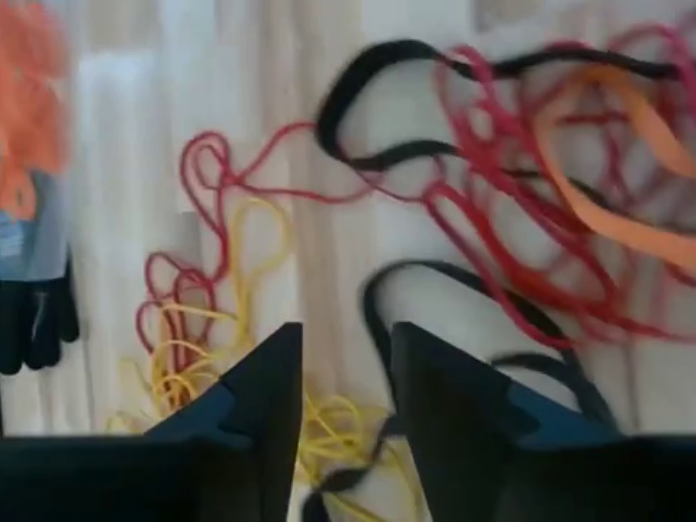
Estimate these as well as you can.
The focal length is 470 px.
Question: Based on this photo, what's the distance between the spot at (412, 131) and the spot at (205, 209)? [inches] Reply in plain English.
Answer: Around 5.0 in.

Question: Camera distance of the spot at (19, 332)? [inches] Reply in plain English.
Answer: The depth is 14.1 in.

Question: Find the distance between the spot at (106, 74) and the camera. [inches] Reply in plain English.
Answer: 12.0 in from the camera.

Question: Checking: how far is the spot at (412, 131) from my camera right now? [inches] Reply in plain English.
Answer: It's roughly 7.3 in from the lens.

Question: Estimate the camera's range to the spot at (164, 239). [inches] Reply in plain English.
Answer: I'd estimate 11.0 in.

